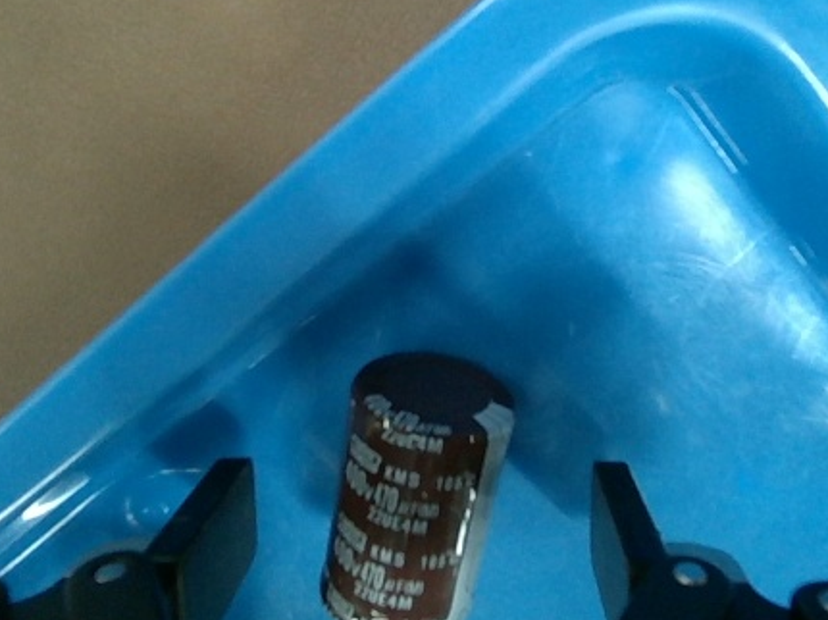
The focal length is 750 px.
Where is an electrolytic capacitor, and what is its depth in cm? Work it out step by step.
Location: (430, 428)
Opposite edges: (339, 488), (490, 512)
Span in the image = √((490 − 339)² + (512 − 488)²) = 153 px
Real span ≈ 2.7 cm
Distance = focal length × real span ÷ span in the image = 750 × 2.7 ÷ 153 = 13.2 cm
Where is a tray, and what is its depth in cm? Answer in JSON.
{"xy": [669, 191], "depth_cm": 13.8}
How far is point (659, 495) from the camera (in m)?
0.16
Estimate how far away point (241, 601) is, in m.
0.17
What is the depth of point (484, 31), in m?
0.10
